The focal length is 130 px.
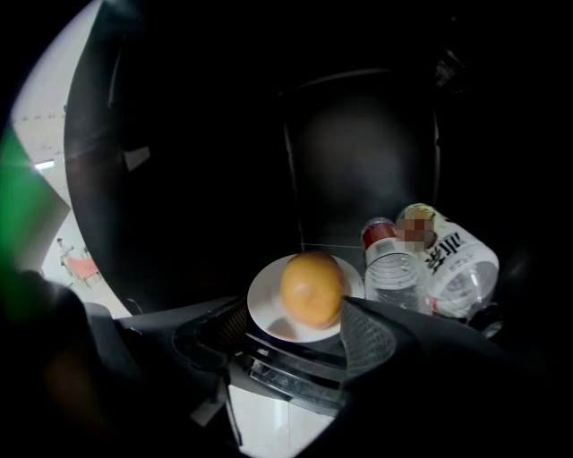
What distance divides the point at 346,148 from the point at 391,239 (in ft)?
0.603

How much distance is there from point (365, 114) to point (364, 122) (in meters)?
0.017

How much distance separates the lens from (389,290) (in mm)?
118

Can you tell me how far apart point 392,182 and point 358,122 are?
0.424ft

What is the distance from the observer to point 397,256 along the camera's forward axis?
0.416 ft

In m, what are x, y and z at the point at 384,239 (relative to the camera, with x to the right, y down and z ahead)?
(0.128, 0.014, 0.156)

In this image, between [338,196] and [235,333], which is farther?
[338,196]

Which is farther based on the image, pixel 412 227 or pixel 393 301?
pixel 412 227

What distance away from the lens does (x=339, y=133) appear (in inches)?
8.54

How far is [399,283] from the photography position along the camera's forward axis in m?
0.115

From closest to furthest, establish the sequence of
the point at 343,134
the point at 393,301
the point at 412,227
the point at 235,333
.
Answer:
the point at 235,333 < the point at 393,301 < the point at 412,227 < the point at 343,134

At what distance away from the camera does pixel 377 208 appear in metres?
0.241

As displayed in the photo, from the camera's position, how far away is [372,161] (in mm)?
214

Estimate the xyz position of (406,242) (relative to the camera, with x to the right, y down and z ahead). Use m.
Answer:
(0.154, 0.019, 0.143)

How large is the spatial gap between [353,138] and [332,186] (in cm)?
10.2

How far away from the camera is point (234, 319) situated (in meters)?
0.070

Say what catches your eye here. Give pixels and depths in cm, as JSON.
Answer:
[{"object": "fridge", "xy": [358, 161], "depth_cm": 22.5}]

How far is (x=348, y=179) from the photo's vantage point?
0.805ft
